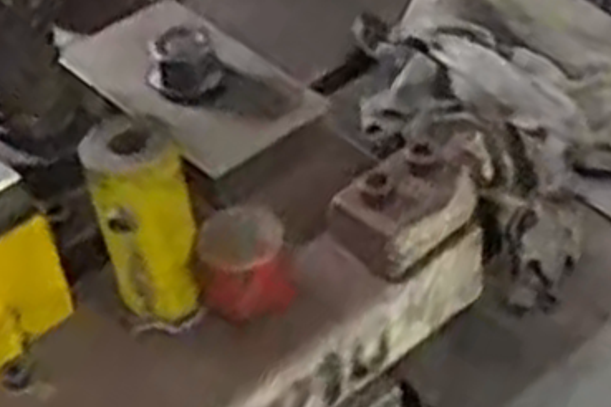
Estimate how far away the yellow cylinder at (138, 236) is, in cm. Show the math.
Edges: (118, 115), (174, 329)
True size ≈ 9.9 cm
Apparent size = √((174 - 118)² + (329 - 115)²) = 221 px
Focal length ≈ 1210 px
Distance = focal length × true size / apparent size = 1210 × 9.9 / 221 = 54.2 cm
